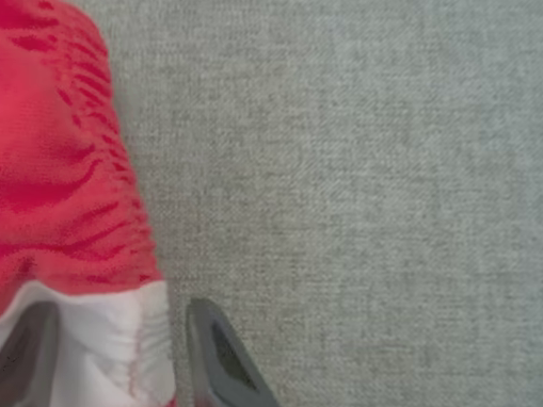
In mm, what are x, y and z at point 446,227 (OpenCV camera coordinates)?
(37, 6, 126)

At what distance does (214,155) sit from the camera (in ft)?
0.408

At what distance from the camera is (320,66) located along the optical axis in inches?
5.31

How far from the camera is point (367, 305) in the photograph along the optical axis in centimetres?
11.9

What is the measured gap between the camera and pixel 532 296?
124 mm

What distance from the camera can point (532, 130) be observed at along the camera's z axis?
137 millimetres

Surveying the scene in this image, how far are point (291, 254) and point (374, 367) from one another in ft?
0.098

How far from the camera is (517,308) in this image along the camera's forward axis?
12.3cm

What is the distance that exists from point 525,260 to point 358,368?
1.69 inches

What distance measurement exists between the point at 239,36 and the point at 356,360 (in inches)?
3.16

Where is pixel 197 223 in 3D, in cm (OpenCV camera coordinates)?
(-1.6, 0.4, 11.9)

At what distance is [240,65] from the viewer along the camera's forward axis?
0.435ft

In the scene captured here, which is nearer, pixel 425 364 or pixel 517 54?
pixel 425 364

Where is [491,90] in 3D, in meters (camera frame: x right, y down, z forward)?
(0.048, -0.025, 0.138)

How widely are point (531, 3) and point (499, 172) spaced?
0.143ft

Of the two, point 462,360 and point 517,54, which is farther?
point 517,54

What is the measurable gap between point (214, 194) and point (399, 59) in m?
0.053

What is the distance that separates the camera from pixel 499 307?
0.123m

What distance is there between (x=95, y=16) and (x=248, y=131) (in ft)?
0.158

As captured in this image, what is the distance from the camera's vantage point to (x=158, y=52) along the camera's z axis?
13.1cm
